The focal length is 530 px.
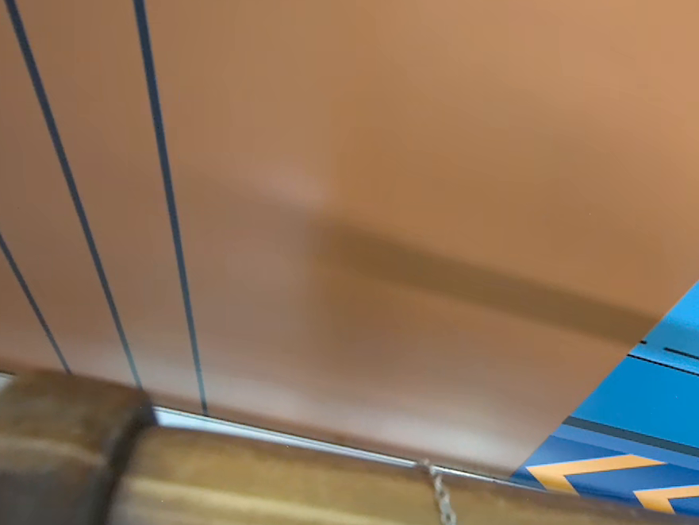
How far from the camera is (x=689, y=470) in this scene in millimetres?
290

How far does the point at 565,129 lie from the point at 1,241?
0.236 m

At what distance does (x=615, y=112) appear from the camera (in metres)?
0.149

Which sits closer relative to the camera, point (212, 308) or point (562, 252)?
point (562, 252)

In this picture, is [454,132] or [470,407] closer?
[454,132]

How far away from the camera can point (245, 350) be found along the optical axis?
29.4 cm

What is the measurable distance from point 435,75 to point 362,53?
2.1 centimetres

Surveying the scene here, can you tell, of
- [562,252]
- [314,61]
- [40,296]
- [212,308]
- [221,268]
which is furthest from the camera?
[40,296]

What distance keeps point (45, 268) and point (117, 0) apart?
143 mm

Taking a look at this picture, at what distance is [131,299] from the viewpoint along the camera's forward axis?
282mm

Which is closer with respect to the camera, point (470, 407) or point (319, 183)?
point (319, 183)

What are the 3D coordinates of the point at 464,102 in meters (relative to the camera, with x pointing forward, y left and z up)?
(0.162, -0.036, 0.045)

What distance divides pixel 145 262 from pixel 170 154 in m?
0.065

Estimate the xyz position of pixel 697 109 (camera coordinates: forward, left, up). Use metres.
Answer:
(0.141, -0.101, 0.043)

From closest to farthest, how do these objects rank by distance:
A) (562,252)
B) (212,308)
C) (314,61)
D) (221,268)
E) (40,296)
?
(314,61) → (562,252) → (221,268) → (212,308) → (40,296)

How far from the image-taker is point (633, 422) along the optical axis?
10.44 inches

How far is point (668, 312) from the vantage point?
0.199 meters

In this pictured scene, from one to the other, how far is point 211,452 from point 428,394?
225 mm

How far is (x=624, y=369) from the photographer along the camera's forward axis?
234 mm

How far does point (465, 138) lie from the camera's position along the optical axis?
6.72 inches

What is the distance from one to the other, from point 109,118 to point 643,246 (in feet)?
0.612

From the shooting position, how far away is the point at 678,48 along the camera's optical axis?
131mm

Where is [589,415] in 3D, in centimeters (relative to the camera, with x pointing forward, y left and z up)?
(27.0, -13.3, -8.0)
